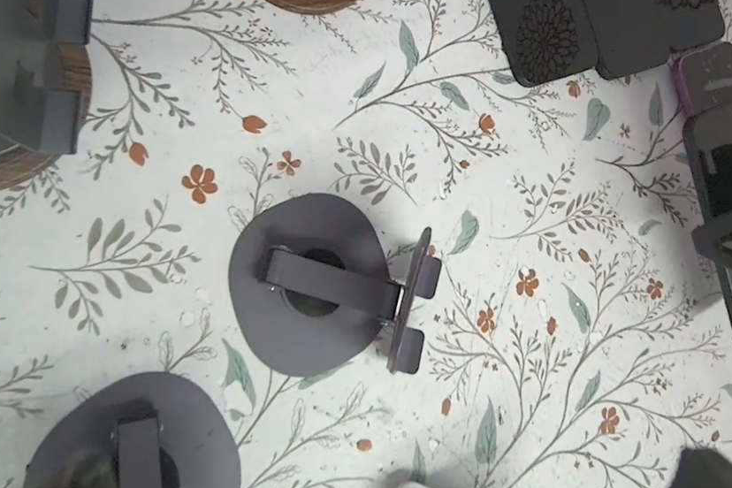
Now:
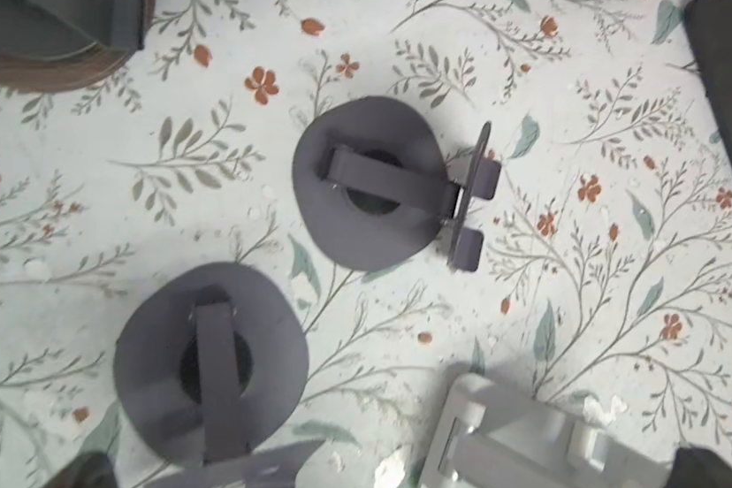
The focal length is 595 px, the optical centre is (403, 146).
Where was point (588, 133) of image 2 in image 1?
[525, 227]
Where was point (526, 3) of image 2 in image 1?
[465, 102]
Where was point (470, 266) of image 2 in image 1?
[411, 367]
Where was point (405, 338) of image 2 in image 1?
[343, 446]
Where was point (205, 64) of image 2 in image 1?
[141, 163]
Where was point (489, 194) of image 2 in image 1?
[430, 292]
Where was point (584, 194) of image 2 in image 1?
[522, 289]
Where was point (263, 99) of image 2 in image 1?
[201, 198]
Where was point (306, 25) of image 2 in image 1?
[247, 122]
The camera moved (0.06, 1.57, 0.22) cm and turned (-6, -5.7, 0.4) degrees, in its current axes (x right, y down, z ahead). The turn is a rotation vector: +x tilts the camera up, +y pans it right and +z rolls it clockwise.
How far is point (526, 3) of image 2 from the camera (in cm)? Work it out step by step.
Match in image 1: (465, 102)
Lens distortion: small, but non-square pixels can throw off triangulation
Depth by eye ~ 35.5 cm
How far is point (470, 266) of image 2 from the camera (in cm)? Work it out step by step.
Match in image 1: (411, 367)
Lens distortion: small, but non-square pixels can throw off triangulation
Depth by eye ~ 31.2 cm
